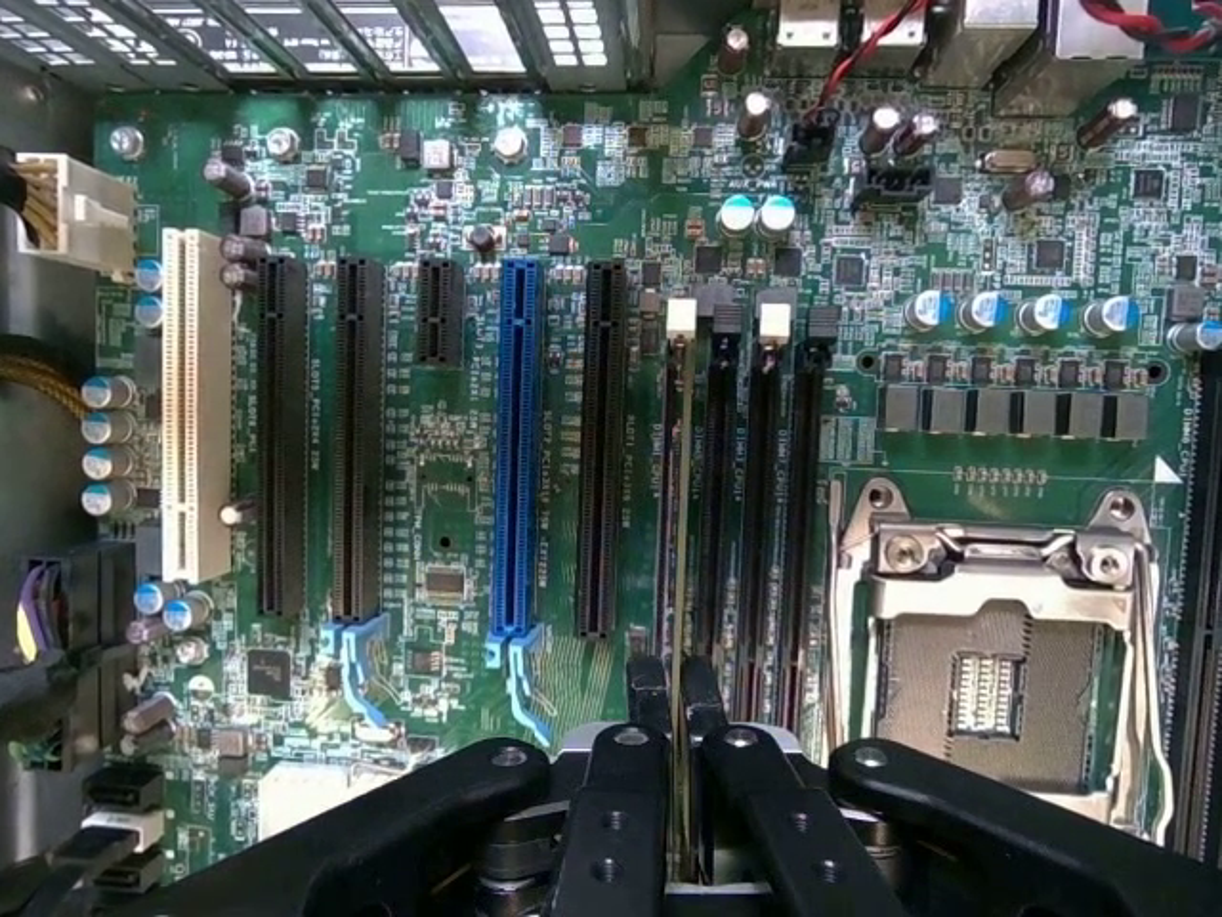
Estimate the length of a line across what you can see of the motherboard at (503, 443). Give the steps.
Real size: about 27.2 cm
Endpoints: (87, 458), (1195, 419)
Apparent size = sqrt((1195 - 87)^2 + (458 - 419)^2) = 1109 px
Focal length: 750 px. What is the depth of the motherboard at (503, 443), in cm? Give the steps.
Distance from the camera = focal length * real size / apparent size = 750 * 27.2 / 1109 = 18.4 cm
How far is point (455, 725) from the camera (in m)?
0.195
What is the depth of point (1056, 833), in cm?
8.4
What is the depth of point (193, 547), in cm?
18.3
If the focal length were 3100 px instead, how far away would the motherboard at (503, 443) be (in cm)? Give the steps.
Distance from the camera = focal length * real size / apparent size = 3100 * 27.2 / 1109 = 76.0 cm
